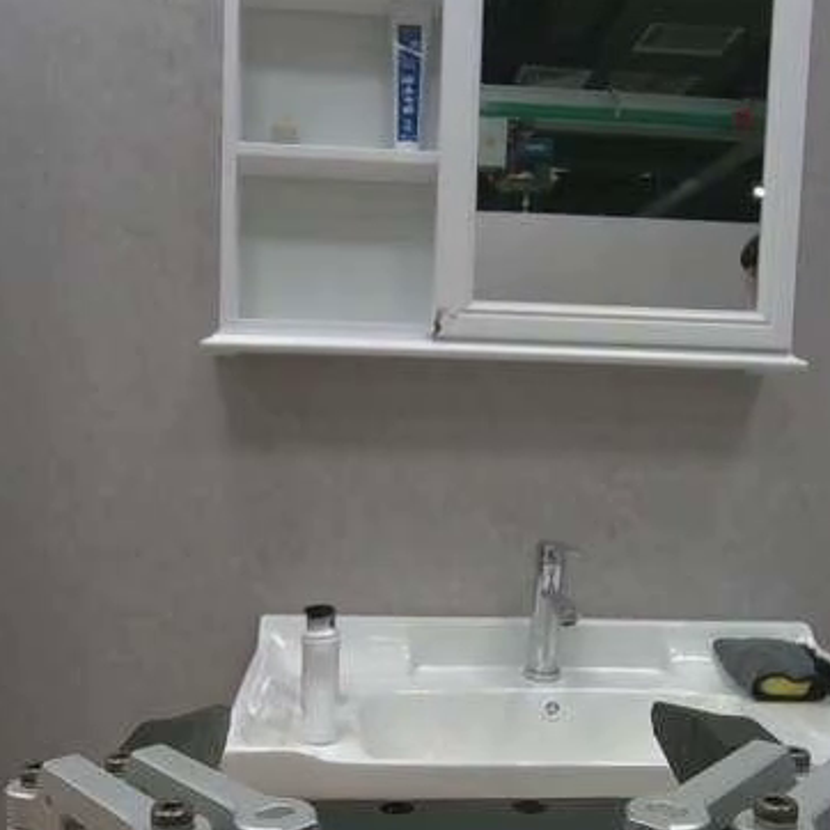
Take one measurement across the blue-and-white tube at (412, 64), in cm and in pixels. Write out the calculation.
True span ≈ 17.5 cm
Opposite edges: (412, 8), (412, 147)
Apparent span = 147 − 8 = 139 px
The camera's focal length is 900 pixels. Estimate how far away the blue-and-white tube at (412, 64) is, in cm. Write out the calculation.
Depth = focal length × true span ÷ apparent span = 900 × 17.5 ÷ 139 = 113.3 cm
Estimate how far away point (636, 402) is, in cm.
129.4
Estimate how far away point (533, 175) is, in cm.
116.9
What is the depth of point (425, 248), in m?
1.256
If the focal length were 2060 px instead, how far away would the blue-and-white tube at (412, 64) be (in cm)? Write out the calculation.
Depth = focal length × true span ÷ apparent span = 2060 × 17.5 ÷ 139 = 259.4 cm
